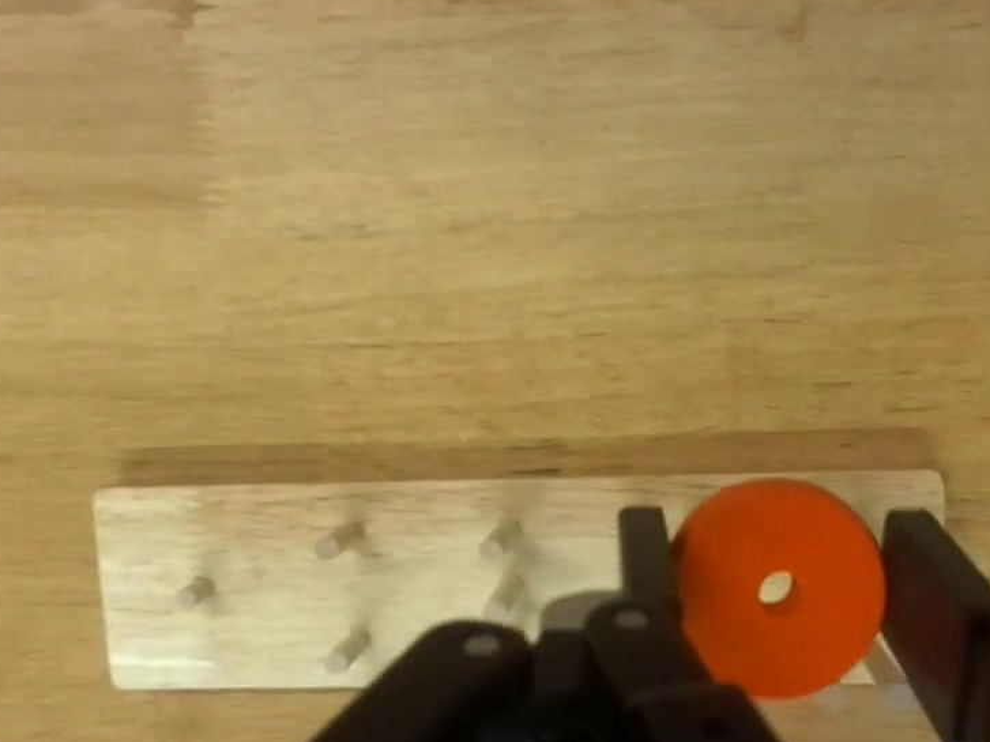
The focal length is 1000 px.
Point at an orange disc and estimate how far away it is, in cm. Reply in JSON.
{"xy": [780, 573], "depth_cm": 16.3}
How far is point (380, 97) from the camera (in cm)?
25.3
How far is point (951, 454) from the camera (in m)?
0.255
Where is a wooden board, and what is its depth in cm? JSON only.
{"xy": [229, 535], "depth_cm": 25.7}
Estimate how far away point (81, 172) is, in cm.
25.9
